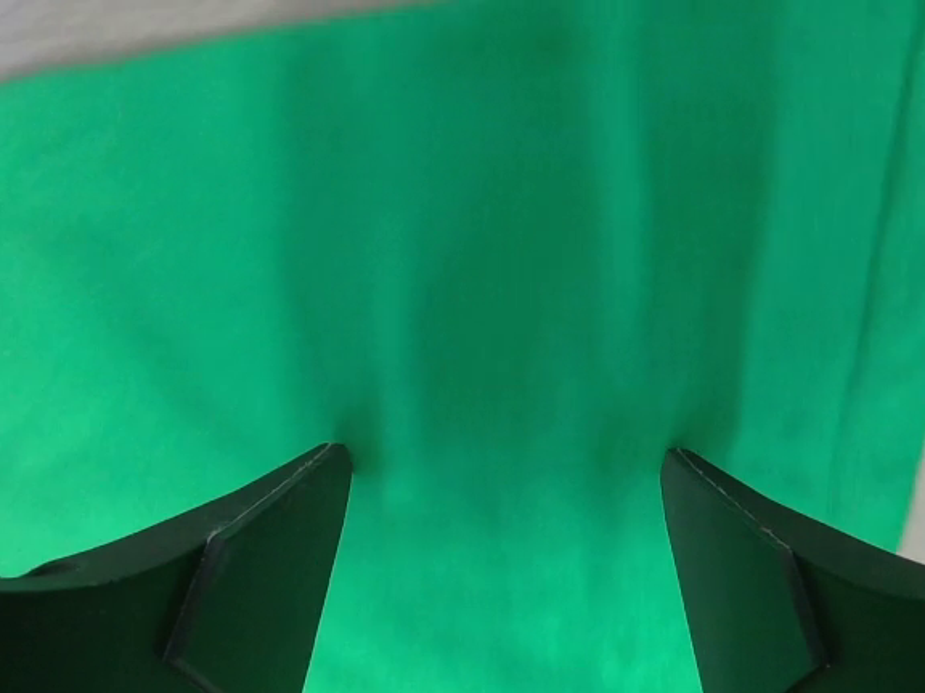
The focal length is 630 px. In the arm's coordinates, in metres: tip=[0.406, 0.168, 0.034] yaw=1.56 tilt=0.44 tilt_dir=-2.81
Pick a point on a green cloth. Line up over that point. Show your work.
Green cloth: pixel (527, 210)
Where the gripper would land: (509, 433)
Gap right in the image ≈ 0.003 m
Gap up in the image ≈ 0.056 m
Image right, in the arm's axes = (cos(yaw), sin(yaw)) = (cos(1.56), sin(1.56)) = (0.011, 1.000)
Image up, in the arm's axes = (-sin(yaw), cos(yaw)) = (-1.000, 0.011)
Move = gap right × image right + gap up × image up = 0.003 × (0.011, 1.000) + 0.056 × (-1.000, 0.011) = (-0.056, 0.004) m
Target = tip + move = (0.406, 0.168) + (-0.056, 0.004) = (0.350, 0.172) m
Distance to move = √((-0.056)² + 0.004²) = 0.056 m
Lined up before the move (within 0.02 m)? 0.056 ≥ 0.02, so no
